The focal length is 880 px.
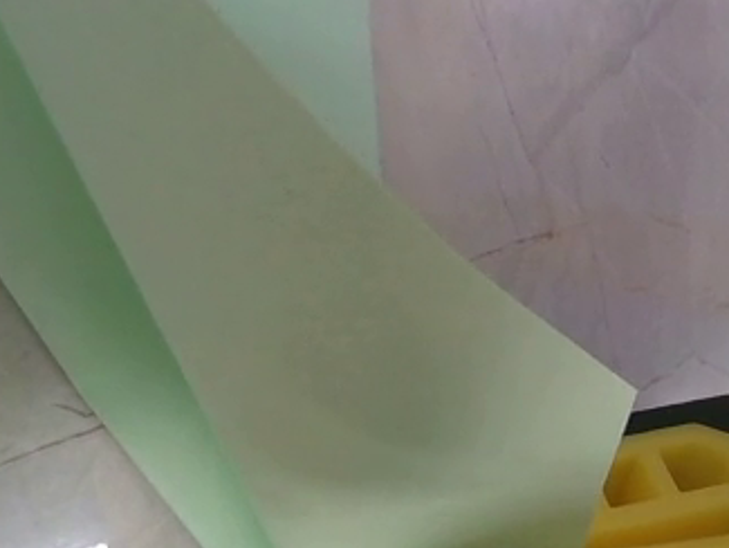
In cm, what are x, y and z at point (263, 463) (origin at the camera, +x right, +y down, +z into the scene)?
(-1.3, 2.4, 11.4)

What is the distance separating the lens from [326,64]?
130 mm

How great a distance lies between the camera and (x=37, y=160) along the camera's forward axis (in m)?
0.10

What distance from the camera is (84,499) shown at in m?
0.12

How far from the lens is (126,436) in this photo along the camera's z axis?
4.71 inches

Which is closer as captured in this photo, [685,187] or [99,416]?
[99,416]

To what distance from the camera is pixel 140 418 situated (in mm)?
120

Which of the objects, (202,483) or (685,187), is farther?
(685,187)

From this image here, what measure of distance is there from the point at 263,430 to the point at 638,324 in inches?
4.95

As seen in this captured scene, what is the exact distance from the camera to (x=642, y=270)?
0.676 feet

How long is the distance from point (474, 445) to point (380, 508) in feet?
0.05

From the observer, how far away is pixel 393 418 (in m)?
0.11

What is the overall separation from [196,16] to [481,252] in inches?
3.07

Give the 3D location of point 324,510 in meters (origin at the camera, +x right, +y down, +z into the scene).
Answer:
(-0.005, 0.031, 0.116)

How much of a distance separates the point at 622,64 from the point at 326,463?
116 millimetres

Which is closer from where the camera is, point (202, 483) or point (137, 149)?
point (137, 149)

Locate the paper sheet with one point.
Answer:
(310, 290)

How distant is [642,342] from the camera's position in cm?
21.3
